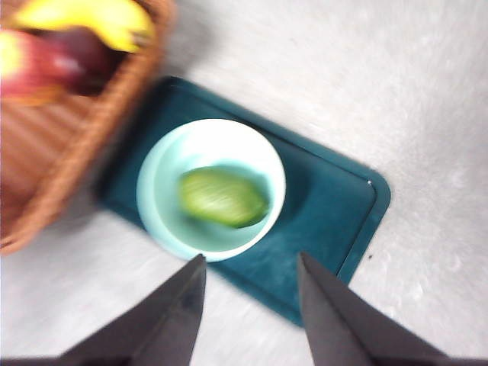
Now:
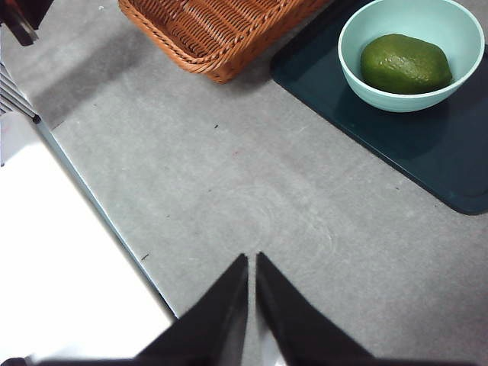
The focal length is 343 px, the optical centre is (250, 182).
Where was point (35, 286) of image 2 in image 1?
out of view
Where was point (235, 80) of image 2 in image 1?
[64, 215]
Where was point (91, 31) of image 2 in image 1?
out of view
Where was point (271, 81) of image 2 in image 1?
[105, 210]
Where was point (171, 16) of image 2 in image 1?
out of view
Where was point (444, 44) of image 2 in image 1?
[256, 159]
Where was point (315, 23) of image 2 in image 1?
[132, 129]
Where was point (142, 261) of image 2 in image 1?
out of view
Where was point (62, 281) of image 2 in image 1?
out of view
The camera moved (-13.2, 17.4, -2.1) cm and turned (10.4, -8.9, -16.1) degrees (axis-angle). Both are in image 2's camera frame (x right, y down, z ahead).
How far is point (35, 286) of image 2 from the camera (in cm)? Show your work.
Match in image 1: out of view, so can't triangulate
Depth by eye ≈ 35.2 cm
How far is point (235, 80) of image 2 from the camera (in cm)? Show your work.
Match in image 1: (64, 215)
Lens distortion: small
Without the rotation = (64, 215) rotated by (-10.4, 8.9, 16.1) degrees = (115, 230)
Disparity in y = 230 - 80 = 150 px
Pixels from centre = 230 - 182 = 48 px
Depth = (focal length × move down - pixels from centre × move ahead) / disparity = (343 × 17.4 - 48 × (-2.1)) / 150 = (5968.2 - (-100.8)) / 150 = 6069 / 150 = 40.5 cm
